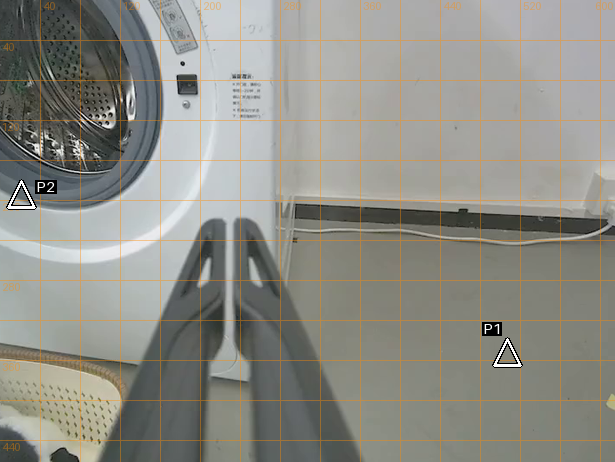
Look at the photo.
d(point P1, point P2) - 0.818 m.
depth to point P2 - 0.528 m.
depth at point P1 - 0.802 m.
